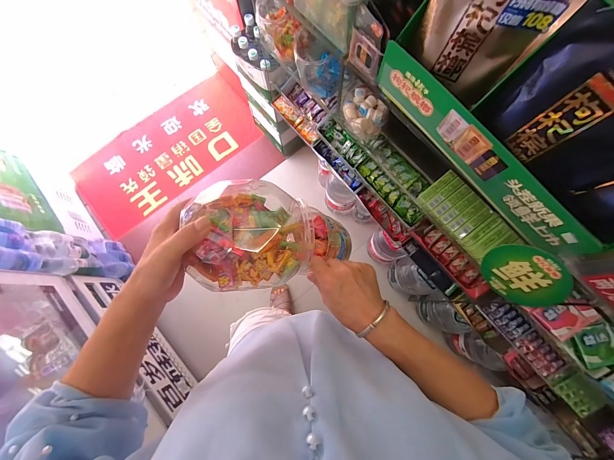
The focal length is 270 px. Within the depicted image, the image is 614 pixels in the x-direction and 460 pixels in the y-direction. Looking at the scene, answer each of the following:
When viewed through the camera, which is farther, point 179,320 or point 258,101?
point 179,320

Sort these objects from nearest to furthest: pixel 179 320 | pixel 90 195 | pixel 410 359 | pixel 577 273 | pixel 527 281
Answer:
1. pixel 410 359
2. pixel 527 281
3. pixel 577 273
4. pixel 179 320
5. pixel 90 195

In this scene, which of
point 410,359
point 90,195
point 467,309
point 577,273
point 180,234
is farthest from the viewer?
point 90,195

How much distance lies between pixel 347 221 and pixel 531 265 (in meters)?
1.03

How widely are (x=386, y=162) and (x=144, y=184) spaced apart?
151.4 cm

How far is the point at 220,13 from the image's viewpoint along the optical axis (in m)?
1.08

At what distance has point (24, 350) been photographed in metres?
0.72

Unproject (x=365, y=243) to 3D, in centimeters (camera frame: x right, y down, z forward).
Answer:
(29.5, 6.8, 134.2)

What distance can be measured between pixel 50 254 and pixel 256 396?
115.4 cm

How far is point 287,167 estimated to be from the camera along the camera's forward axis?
1.40 m

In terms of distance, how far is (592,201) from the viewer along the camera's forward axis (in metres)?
0.33

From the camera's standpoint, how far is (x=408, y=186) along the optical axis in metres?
0.74

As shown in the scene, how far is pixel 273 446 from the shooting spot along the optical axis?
16.4 centimetres

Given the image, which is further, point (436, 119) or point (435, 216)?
point (435, 216)

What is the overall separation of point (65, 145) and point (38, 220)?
76.0 cm

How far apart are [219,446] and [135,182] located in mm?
1833

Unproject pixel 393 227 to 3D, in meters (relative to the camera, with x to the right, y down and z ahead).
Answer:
(0.302, -0.010, 0.937)

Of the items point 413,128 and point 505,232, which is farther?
point 505,232

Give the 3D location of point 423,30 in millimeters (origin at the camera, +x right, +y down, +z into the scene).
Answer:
(169, -290, 388)

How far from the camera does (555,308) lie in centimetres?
53.4

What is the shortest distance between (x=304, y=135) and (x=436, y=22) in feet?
2.07

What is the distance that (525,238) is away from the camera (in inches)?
16.79

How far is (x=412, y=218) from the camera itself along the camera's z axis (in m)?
0.74
